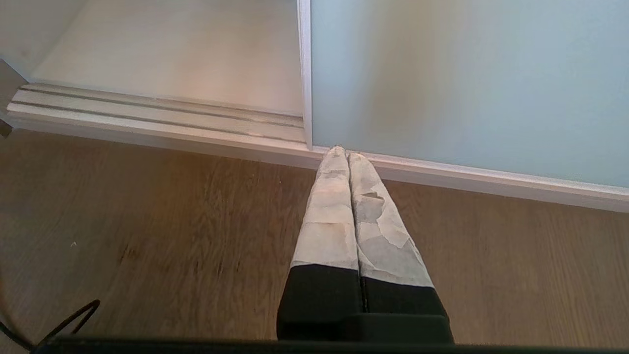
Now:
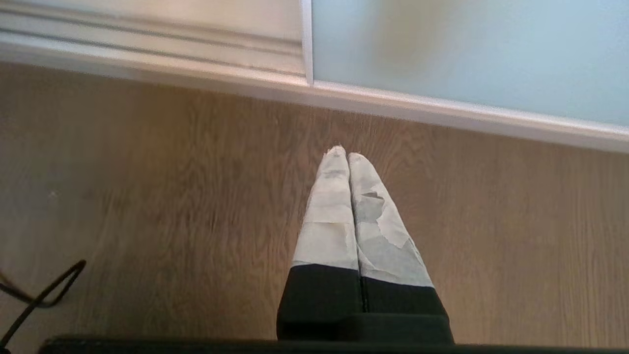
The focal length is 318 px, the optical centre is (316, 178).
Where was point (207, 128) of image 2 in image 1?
[219, 187]
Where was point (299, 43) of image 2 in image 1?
[300, 116]
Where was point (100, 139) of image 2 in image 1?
[124, 196]
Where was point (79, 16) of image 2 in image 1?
[123, 98]
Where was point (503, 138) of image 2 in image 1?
[479, 195]
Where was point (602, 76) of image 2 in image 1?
[541, 137]
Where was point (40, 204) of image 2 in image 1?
[61, 253]
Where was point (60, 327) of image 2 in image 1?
out of view
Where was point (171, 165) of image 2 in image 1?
[185, 219]
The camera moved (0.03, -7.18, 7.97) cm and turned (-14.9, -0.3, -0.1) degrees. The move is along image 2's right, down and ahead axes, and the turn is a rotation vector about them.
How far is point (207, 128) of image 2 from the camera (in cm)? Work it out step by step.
Match in image 1: (219, 187)
Lens distortion: small
Corrected for the turn = (219, 187) rotated by (14.9, 0.3, 0.1) degrees = (218, 103)
Disparity in y = 103 - 128 = -25 px
Pixels from centre = 103 - 178 = -75 px
Depth = (focal length * move down - pixels from centre * move ahead) / disparity = (318 * (-7.18) - (-75) * 7.97) / (-25) = (-2283.24 - (-597.75)) / (-25) = -1685.49 / (-25) = 67.4 cm
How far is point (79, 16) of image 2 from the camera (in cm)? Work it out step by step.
Match in image 1: (123, 98)
Lens distortion: small
Corrected for the turn = (123, 98) rotated by (14.9, 0.3, 0.1) degrees = (105, 2)
Disparity in x = 105 - 79 = 26 px
Pixels from centre = 105 - 316 = -211 px
Depth = (focal length * move right - pixels from centre * move ahead) / disparity = (318 * 0.03 - (-211) * 7.97) / 26 = (9.54 - (-1681.67)) / 26 = 1691.21 / 26 = 65.0 cm
